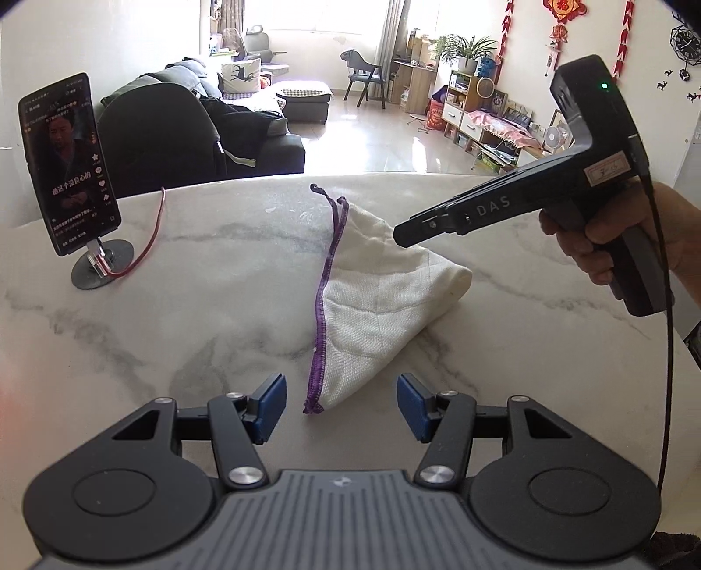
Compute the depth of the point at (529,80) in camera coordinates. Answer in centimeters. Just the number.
208.5
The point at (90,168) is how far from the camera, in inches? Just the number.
8.5
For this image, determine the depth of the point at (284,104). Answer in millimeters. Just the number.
2553
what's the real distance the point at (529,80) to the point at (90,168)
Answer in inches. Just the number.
129.7
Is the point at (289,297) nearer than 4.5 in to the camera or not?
no
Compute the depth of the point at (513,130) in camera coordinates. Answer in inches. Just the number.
88.9
